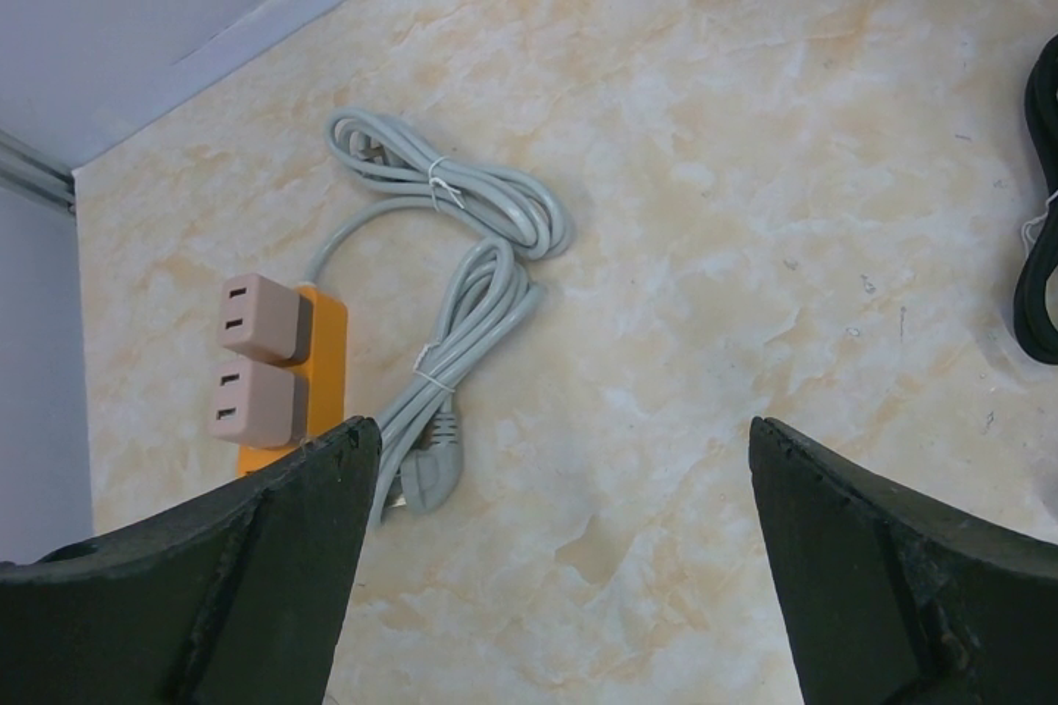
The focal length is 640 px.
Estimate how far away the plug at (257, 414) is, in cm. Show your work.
Physical size ≈ 4.2 cm
Endpoints: (253, 447), (264, 365)
Apparent size = √((264 − 253)² + (447 − 365)²) = 83 px
Depth = focal length × physical size / apparent size = 640 × 4.2 / 83 = 32.4 cm
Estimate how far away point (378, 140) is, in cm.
39.5
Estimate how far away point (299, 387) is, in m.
0.353
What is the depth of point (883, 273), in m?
0.310
